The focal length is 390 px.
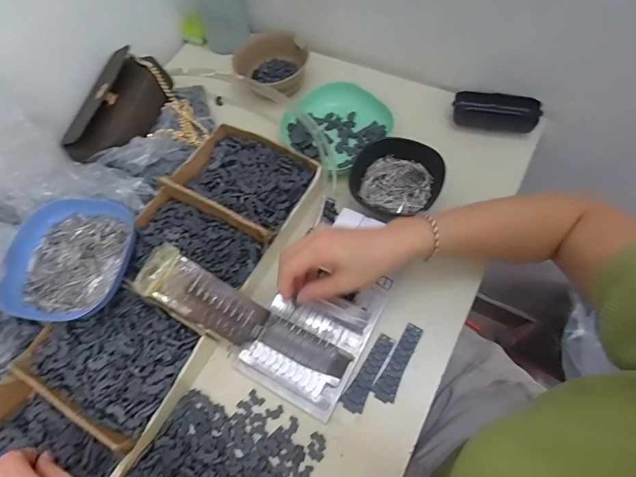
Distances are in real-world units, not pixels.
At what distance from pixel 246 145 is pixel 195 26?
28.1cm

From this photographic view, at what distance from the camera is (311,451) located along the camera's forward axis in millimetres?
384

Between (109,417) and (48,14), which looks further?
(48,14)

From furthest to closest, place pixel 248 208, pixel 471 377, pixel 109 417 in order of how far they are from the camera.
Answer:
pixel 471 377 > pixel 248 208 > pixel 109 417

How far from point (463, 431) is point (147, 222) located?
0.47m

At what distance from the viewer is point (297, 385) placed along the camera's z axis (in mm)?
394

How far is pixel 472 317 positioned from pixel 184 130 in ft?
3.12

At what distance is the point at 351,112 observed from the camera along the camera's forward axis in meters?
0.56

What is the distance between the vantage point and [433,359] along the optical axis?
41.2 cm

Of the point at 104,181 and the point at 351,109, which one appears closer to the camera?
the point at 104,181

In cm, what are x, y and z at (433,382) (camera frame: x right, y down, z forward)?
(11.9, 14.9, 40.1)

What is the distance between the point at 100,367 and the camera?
0.40 meters

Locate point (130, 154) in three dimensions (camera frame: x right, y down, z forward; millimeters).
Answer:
(-242, -108, 500)

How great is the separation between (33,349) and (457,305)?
18.00 inches

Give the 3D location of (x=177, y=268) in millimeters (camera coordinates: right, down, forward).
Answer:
(-146, 31, 402)

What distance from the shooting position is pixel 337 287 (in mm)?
359

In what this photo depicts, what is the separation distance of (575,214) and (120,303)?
1.568 feet

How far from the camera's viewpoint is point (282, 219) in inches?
18.54

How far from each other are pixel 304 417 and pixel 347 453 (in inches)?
2.09

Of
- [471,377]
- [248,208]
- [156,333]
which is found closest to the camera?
[156,333]

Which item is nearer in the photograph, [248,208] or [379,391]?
[379,391]

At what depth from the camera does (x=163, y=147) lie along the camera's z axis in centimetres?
52.6

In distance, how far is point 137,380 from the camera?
39.1cm
